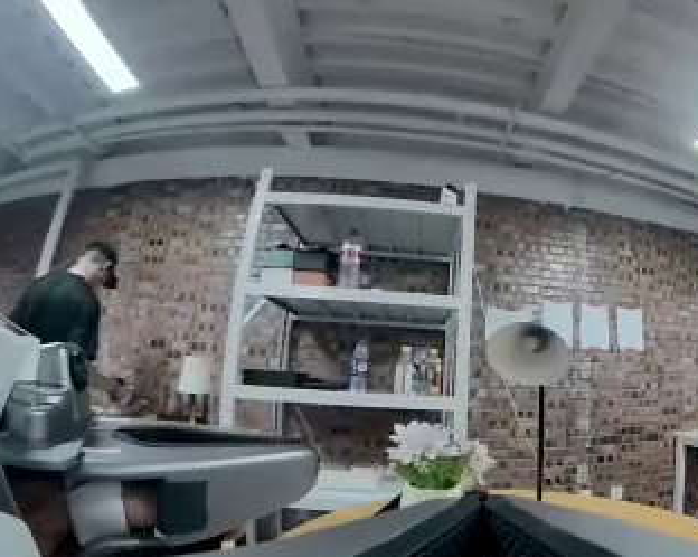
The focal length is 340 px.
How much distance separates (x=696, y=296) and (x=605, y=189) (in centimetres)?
109.5

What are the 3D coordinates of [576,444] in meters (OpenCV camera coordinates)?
(1.268, 0.976, 1.490)

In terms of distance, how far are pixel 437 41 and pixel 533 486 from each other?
8.799 feet

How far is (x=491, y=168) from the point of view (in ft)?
7.018

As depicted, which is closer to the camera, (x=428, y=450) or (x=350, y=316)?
(x=428, y=450)

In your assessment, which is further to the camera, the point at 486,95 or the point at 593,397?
the point at 486,95

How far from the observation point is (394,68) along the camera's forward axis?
2023 millimetres

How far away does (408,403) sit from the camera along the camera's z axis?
122.5 centimetres

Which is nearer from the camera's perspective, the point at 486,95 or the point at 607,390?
the point at 607,390

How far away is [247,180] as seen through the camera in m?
2.420

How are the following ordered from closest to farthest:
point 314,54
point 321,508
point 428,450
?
1. point 428,450
2. point 321,508
3. point 314,54

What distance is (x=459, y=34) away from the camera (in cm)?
167.8

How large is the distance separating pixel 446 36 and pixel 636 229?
1.814 m

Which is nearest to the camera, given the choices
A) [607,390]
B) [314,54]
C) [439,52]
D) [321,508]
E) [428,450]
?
[428,450]

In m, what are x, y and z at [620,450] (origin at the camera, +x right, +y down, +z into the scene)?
(1.581, 1.053, 1.398)

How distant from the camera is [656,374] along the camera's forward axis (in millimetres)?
1475

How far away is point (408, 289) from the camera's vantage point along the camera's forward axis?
6.479 feet

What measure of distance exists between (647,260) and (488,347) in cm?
219.6

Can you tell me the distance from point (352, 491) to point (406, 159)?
78.10 inches

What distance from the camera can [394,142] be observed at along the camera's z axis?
2314 mm

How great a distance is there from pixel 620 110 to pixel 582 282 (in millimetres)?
1253

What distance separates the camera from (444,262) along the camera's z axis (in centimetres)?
197.8

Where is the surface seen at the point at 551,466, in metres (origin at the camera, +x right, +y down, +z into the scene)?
(1.098, 1.095, 1.491)
